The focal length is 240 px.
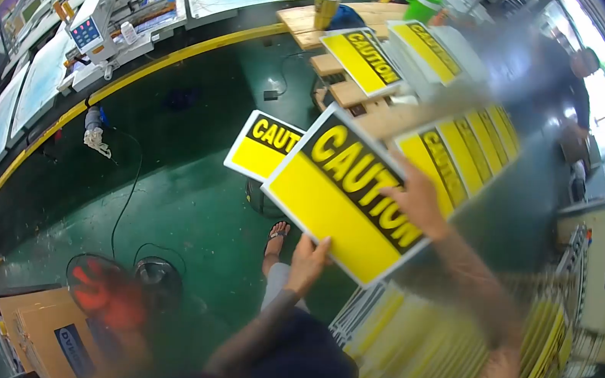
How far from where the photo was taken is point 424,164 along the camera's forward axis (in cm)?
76.4

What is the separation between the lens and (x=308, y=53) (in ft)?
5.65

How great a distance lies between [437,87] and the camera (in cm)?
76.5

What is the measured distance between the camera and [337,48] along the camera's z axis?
855 millimetres

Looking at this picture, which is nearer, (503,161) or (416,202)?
(416,202)

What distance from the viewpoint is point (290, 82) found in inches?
65.75

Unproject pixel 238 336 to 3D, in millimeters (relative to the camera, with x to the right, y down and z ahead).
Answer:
(-117, 273, 361)

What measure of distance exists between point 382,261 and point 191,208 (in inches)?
51.74

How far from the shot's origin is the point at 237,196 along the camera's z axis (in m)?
1.49

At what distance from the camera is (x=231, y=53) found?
5.363 feet

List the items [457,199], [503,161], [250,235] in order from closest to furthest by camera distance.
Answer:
[457,199] < [503,161] < [250,235]

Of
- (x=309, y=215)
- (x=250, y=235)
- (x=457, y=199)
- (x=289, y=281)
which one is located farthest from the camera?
(x=250, y=235)

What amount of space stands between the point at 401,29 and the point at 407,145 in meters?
0.53

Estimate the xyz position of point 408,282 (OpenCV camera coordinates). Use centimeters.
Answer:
(49.5, 42.7, 94.7)

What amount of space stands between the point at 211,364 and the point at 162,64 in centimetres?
111.9

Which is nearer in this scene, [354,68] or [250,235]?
[354,68]

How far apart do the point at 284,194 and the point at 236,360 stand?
0.37m

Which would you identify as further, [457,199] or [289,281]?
[457,199]

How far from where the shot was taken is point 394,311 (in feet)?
2.81

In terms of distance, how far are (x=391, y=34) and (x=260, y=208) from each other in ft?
4.01

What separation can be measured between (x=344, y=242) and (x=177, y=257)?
1290 millimetres

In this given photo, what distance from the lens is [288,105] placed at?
1.67m

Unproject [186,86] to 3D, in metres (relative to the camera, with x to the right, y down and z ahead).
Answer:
(-0.906, -0.820, 1.568)
